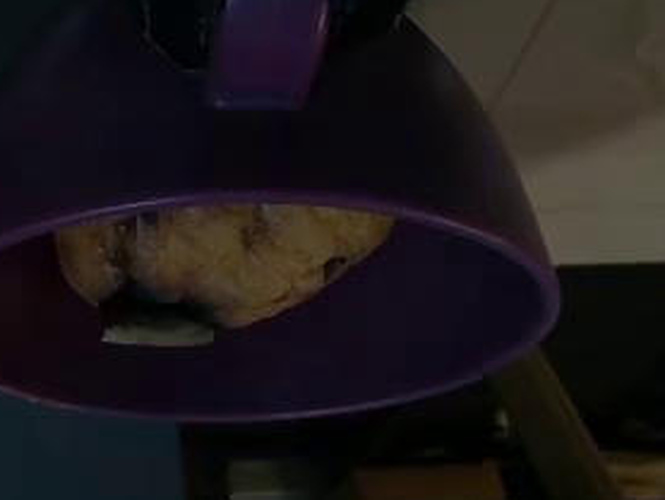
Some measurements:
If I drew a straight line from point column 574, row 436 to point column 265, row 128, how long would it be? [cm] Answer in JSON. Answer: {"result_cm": 89.7}
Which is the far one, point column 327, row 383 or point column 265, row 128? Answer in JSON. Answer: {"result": "point column 327, row 383"}
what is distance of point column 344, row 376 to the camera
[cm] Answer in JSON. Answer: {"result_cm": 18.3}
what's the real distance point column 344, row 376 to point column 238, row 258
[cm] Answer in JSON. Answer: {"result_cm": 4.0}
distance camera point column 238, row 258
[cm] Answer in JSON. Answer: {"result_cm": 15.5}
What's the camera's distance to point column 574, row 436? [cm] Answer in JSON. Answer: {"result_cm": 94.2}
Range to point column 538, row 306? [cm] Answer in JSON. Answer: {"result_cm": 15.3}
